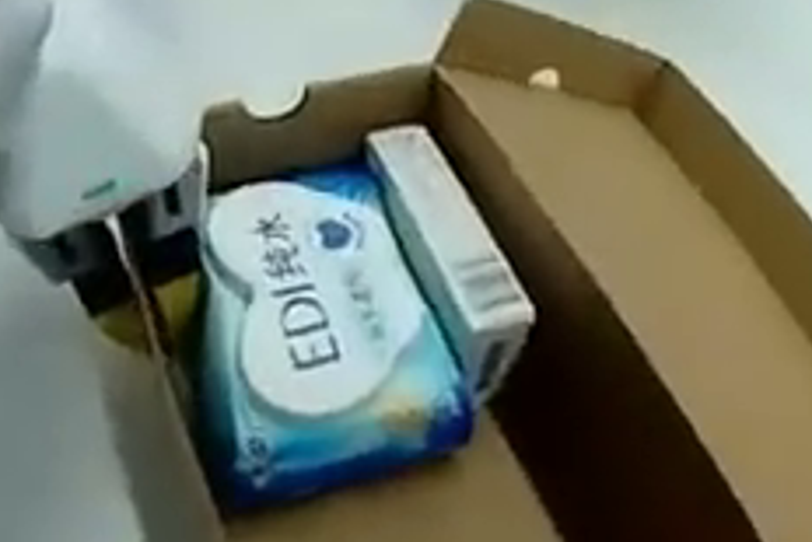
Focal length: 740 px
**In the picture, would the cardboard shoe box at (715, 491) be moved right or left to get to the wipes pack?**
Left.

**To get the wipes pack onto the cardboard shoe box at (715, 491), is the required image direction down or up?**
Down.

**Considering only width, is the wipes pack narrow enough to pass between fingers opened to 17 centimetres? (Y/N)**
Y.

